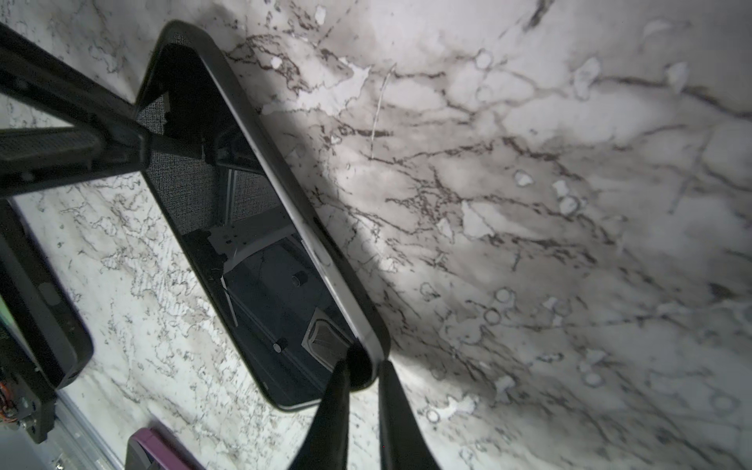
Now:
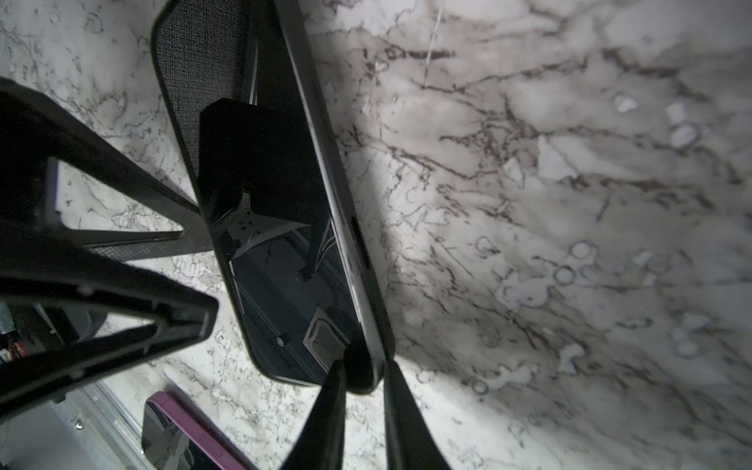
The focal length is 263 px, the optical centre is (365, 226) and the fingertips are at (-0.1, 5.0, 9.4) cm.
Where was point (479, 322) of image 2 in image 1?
[428, 357]
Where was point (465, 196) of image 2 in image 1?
[408, 248]
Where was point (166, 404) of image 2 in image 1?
[149, 441]
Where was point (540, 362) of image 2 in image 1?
[480, 392]
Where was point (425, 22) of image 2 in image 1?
[368, 108]
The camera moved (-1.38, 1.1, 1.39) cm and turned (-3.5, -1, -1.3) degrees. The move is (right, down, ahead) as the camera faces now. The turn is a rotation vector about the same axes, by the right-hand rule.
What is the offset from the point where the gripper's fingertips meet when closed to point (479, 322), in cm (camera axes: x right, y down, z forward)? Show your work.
Match in image 1: (428, 357)
Lens distortion: small
Corrected for the turn = (428, 357) rotated by (3.5, 1, 1.3) degrees = (428, 339)
Shift in x = 428 - 479 = -51 px
Pixels from centre = 428 - 365 = 63 px
Depth = (focal length * move right - pixels from centre * move ahead) / shift = (263 * (-1.38) - 63 * 1.39) / (-51) = (-362.94 - 87.57) / (-51) = -450.51 / (-51) = 8.8 cm
Right of the camera: about 3.9 cm
Down from the camera: about 3.0 cm
Offset = (right, down, depth) - fingertips = (3.9, 3.0, 8.8) - (-0.1, 5.0, 9.4) = (4.0, -2.0, -0.6) cm
Would closing now pinch that exact spot? no
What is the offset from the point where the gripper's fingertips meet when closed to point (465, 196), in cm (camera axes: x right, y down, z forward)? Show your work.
Match in image 1: (408, 248)
Lens distortion: small
Corrected for the turn = (408, 248) rotated by (3.5, 1, 1.3) degrees = (412, 233)
Shift in x = 412 - 465 = -53 px
Pixels from centre = 412 - 365 = 47 px
Depth = (focal length * move right - pixels from centre * move ahead) / shift = (263 * (-1.38) - 47 * 1.39) / (-53) = (-362.94 - 65.33) / (-53) = -428.27 / (-53) = 8.1 cm
Right of the camera = (x - centre x) * depth / focal length = (465 - 365) * 8.1 / 263 = 3.1 cm
Down from the camera = (y - centre y) * depth / focal length = (196 - 226) * 8.1 / 263 = -0.9 cm
Offset = (right, down, depth) - fingertips = (3.1, -0.9, 8.1) - (-0.1, 5.0, 9.4) = (3.2, -5.9, -1.3) cm
Would closing now pinch that exact spot? no
